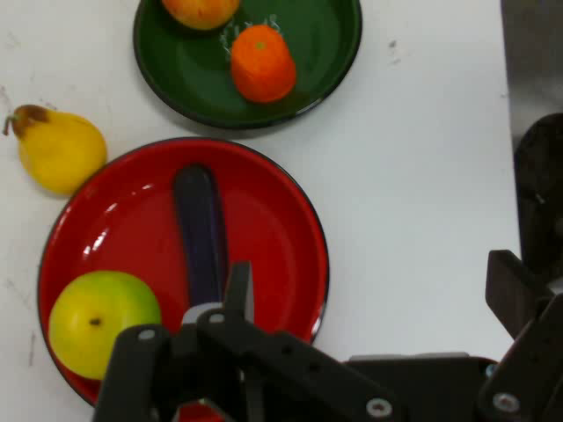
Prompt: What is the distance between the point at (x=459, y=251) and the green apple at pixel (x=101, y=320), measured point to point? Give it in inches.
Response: 11.5 in

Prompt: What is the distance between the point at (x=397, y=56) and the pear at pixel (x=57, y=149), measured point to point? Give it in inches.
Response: 12.6 in

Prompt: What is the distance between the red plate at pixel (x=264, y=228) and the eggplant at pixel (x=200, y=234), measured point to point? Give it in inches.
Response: 2.3 in

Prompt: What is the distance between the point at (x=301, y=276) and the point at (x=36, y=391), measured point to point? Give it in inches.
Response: 9.4 in

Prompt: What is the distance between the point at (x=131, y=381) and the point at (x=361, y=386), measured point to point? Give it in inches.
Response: 1.9 in

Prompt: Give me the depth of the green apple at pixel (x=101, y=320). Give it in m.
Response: 0.393 m

